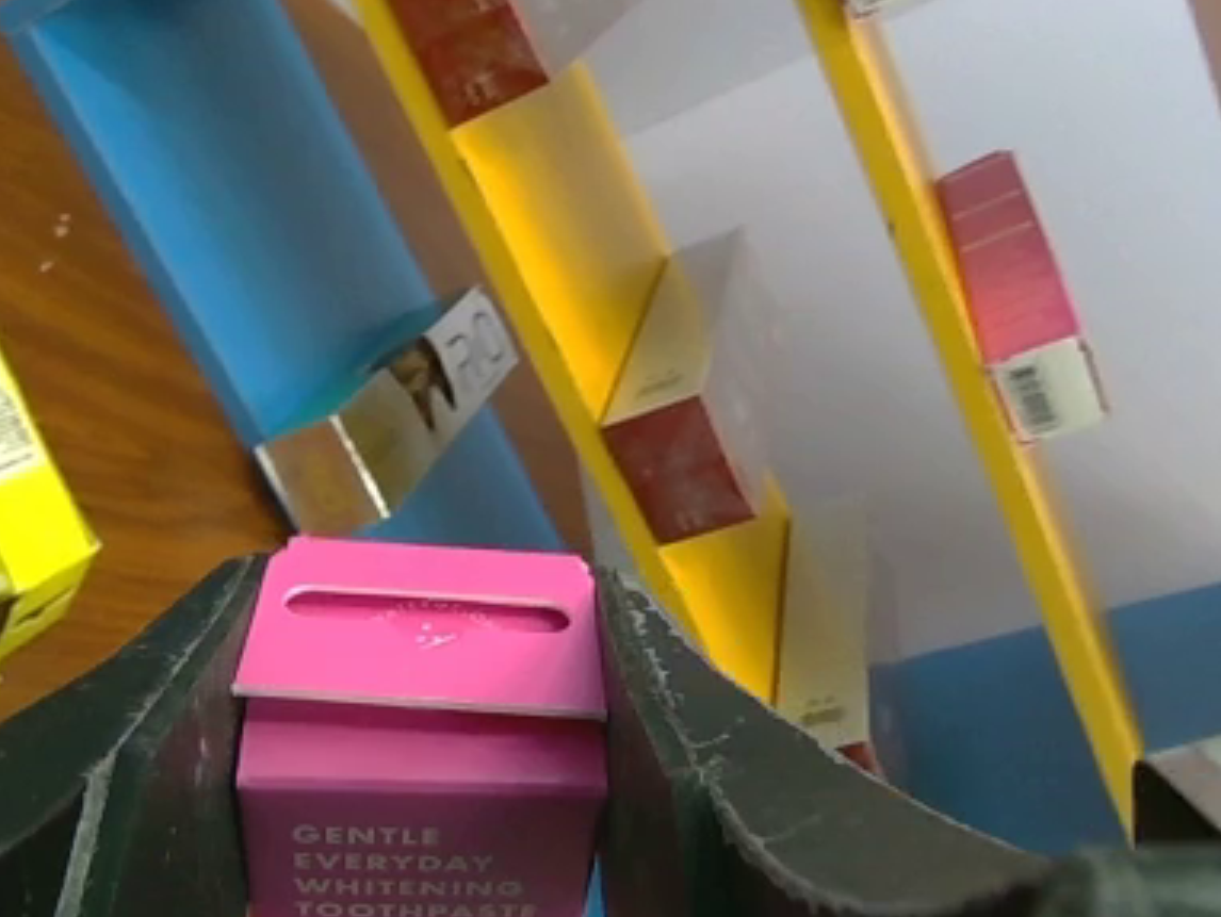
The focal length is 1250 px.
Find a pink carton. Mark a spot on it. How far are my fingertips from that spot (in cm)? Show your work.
Where the fingertips would meet: at (430, 606), depth ≈ 14.8 cm
Pink carton: at (426, 749), depth ≈ 12.3 cm
Ahead = object depth − fingertip depth = 12.3 − 14.8 = -2.5 cm
Right of the fingertips ≈ 0.1 cm
Down from the fingertips ≈ 1.0 cm
Straight-line distance = √(ahead² + right² + down²) = √((-2.5)² + 0.1² + 1.0²) = 2.7 cm
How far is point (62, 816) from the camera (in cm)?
7.7
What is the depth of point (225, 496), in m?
0.489
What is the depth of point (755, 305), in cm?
58.8
